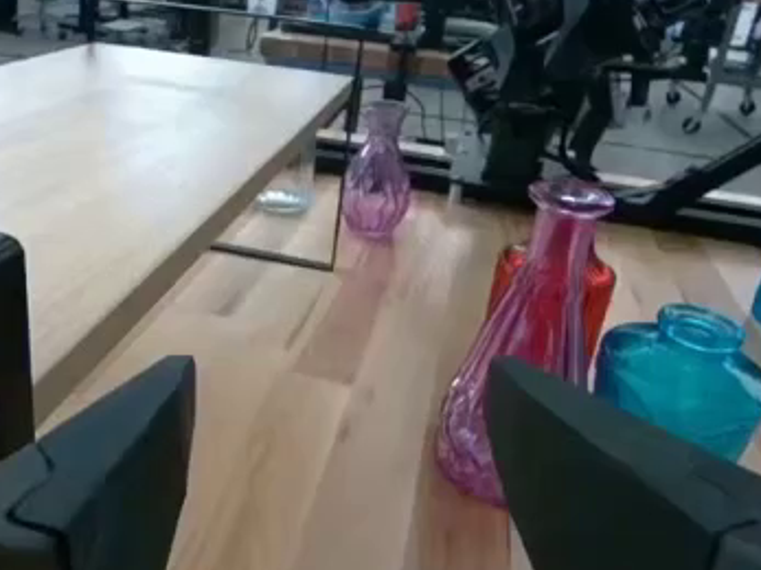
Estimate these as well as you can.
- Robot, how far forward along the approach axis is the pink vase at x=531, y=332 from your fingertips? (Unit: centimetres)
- 17.6 centimetres
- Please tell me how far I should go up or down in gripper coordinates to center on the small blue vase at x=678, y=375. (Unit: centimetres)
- 8.5 centimetres down
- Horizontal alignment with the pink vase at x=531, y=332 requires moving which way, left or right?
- right
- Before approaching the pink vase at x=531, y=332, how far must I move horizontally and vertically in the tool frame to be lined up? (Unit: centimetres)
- 9.3 centimetres right and 7.4 centimetres down
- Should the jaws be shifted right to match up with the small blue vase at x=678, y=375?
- yep
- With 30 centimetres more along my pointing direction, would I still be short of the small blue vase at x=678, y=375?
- nope
